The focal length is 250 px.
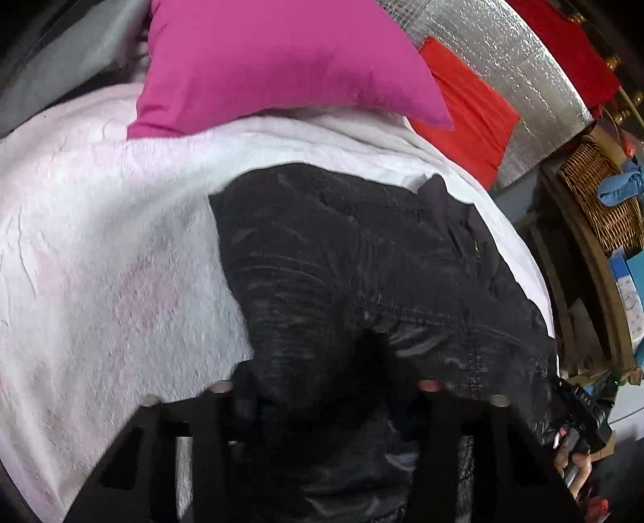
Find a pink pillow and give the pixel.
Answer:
(274,60)

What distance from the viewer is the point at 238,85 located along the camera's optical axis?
14.8 centimetres

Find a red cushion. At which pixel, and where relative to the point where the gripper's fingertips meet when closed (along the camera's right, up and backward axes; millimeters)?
(467,108), offset (397, 490, -338)

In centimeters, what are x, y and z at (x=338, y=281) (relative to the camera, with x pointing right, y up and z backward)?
(0.9, -0.3, -13.2)

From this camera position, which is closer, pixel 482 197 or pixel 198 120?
pixel 198 120

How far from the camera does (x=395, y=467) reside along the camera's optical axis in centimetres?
9.7

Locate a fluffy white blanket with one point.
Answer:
(101, 250)

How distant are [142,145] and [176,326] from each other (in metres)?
0.149

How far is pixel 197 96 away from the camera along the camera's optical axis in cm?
13.9

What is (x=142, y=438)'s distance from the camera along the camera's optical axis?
1.91 inches

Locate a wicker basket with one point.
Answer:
[609,220]

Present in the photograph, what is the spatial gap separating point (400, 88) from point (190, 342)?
0.999 feet

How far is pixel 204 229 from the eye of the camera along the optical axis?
0.136m

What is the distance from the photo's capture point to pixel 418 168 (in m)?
0.331

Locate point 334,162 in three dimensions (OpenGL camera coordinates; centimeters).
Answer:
(1.3, 11.6, -23.3)

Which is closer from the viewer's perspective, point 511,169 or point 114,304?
point 114,304

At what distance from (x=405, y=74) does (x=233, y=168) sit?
9.03 inches

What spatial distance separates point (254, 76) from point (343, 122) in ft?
0.534

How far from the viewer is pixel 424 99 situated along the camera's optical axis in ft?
0.756

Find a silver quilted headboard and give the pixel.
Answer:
(519, 56)

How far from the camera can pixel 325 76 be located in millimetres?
171

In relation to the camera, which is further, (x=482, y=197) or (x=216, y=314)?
(x=482, y=197)
